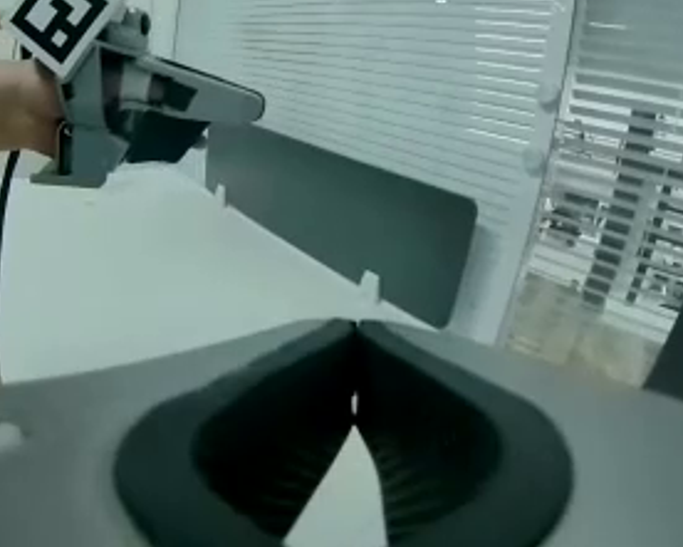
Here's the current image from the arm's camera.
Tell me how far into the scene the surface at x=107, y=53 sits, measured from the camera. Use a full sentence. In this image, the depth of the surface at x=107, y=53 is roughly 18.8 cm.
I'm trying to figure out if the surface at x=624, y=236 or the surface at x=506, y=189 is closer to the camera. Which? Use a full sentence. In this photo, of the surface at x=624, y=236 and the surface at x=506, y=189, the one closer to the camera is the surface at x=624, y=236.
please estimate depth for the surface at x=387, y=330
Use a full sentence. The distance from the camera to the surface at x=387, y=330 is 10.9 cm.
How far away does the surface at x=43, y=243 sit from the point where this was shot? Use a full sentence. The surface at x=43, y=243 has a depth from the camera of 68.1 cm.
Estimate depth: the surface at x=337, y=236. Use a full sentence. The camera sees the surface at x=337, y=236 at a depth of 74.6 cm.
Is the separation between the surface at x=325, y=137 and the camera under 40 cm? No.
